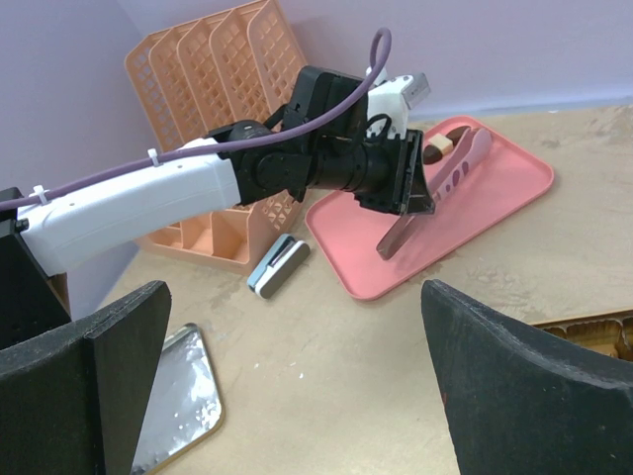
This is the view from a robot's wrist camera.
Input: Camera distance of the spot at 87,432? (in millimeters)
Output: Estimated at 89 millimeters.
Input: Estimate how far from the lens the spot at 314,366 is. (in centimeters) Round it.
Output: Close to 53 centimeters.
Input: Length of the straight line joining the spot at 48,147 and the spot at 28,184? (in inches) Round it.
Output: Roughly 3 inches in a straight line.
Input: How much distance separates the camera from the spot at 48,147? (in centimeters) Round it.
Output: Looks like 75 centimeters.
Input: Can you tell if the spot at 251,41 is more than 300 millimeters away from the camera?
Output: Yes
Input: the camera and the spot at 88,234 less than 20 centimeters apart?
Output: No
